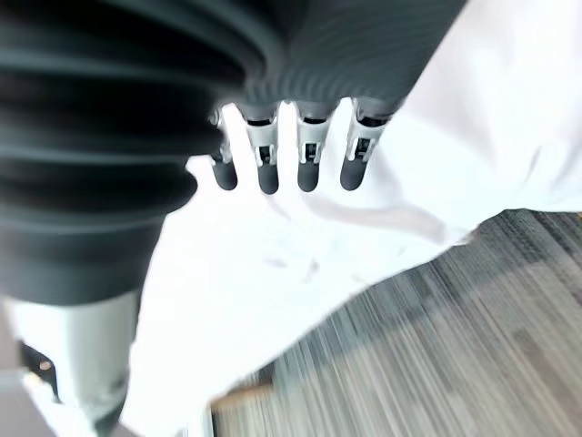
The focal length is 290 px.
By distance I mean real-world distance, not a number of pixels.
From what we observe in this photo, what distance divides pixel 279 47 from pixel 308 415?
1.16m

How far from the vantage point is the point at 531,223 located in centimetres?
53.9

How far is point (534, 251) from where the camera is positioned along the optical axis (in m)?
0.53

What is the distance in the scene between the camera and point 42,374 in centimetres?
13.4

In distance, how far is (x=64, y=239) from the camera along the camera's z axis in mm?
61

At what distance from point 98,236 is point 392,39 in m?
0.08

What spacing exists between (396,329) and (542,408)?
307mm

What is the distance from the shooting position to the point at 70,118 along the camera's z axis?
0.05m

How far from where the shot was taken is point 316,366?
99.1 cm

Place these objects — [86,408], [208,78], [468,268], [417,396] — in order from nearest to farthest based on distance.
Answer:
[208,78], [86,408], [468,268], [417,396]

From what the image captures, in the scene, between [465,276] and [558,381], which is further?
[465,276]

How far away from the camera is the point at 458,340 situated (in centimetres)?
62.7

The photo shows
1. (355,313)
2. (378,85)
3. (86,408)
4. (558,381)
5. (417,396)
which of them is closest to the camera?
(378,85)

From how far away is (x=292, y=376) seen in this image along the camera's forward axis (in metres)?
1.09

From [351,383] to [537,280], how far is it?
21.94 inches

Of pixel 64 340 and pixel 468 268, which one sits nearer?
pixel 64 340

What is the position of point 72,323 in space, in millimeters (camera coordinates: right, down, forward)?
(-73, 33, 103)

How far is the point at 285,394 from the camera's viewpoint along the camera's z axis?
1.12 metres

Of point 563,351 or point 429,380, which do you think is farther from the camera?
point 429,380

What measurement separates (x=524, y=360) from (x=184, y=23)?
2.390 ft

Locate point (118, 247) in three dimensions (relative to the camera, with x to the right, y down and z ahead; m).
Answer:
(-0.038, 0.003, 0.068)

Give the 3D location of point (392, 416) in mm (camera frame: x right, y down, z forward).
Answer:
(297, 473, 742)

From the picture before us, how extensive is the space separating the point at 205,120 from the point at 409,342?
804mm
